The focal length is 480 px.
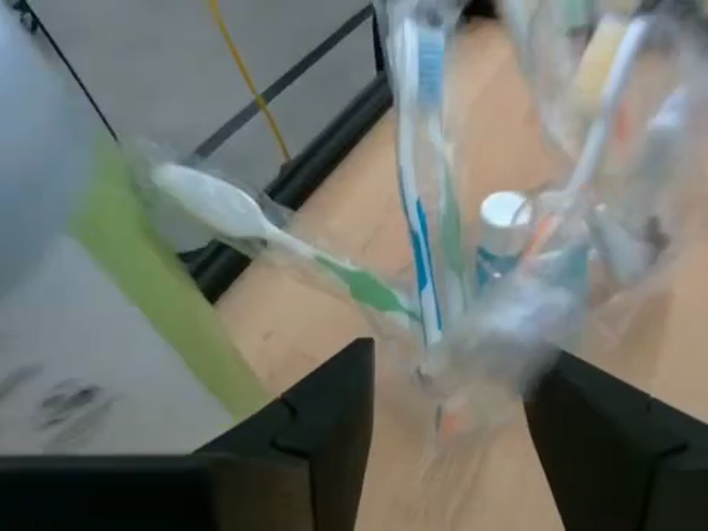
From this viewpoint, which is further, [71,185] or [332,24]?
[332,24]

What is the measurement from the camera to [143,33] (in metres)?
2.488

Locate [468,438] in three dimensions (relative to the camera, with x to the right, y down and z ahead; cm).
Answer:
(5.8, 8.8, 23.6)

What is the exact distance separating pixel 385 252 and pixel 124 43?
2.635 meters

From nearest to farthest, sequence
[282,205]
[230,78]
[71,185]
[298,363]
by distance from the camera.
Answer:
[71,185] → [298,363] → [282,205] → [230,78]

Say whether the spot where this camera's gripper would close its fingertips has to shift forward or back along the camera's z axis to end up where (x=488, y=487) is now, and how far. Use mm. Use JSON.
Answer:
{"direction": "forward", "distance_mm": 113}

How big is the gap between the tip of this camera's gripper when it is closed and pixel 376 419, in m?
0.154

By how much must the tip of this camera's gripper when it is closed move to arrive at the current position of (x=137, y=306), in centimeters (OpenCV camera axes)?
(-7.4, -1.0, 1.6)

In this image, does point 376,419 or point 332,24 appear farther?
point 332,24

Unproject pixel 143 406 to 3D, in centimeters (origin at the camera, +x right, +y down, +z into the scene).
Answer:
(-5.6, 3.8, 13.2)

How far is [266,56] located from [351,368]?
2364mm

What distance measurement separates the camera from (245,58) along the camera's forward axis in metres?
2.222

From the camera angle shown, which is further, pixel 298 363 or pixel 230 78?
pixel 230 78

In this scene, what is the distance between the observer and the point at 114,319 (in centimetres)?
11.7

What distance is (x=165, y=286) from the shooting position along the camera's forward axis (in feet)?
0.454

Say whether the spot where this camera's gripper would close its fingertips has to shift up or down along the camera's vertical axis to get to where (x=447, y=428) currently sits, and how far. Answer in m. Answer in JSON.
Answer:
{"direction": "down", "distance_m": 0.064}

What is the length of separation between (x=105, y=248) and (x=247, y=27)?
2.611 m

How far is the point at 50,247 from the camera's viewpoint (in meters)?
0.099

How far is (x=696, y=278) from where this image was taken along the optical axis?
27.2cm

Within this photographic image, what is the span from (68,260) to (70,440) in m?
0.045

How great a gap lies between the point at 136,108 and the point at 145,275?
7.282ft

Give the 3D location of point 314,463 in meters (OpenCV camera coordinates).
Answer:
(-0.005, 0.025, 0.061)

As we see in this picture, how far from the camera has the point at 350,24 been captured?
2302 mm

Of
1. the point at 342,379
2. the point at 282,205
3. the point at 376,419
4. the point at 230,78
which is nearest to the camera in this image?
the point at 342,379

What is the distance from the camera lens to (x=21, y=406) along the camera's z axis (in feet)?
0.341

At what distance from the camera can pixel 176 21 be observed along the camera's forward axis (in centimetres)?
253.3
